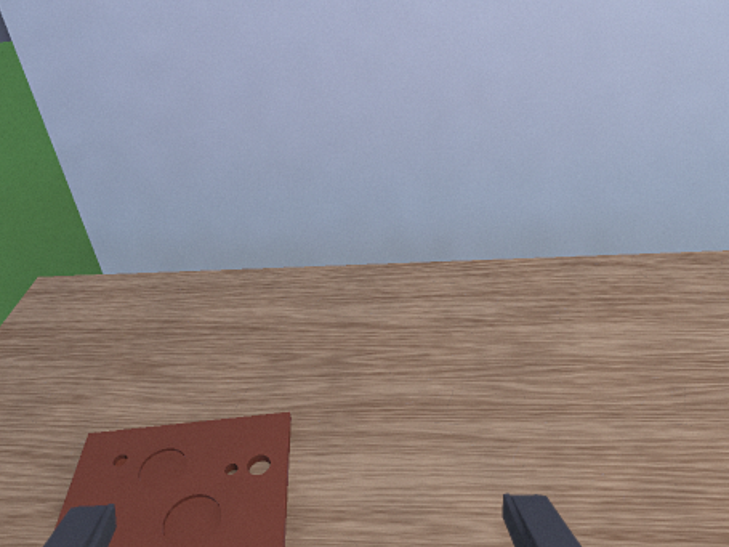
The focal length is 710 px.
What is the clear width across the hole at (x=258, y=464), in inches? 0.9
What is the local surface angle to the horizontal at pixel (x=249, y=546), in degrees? 0
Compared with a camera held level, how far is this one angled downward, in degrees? 37
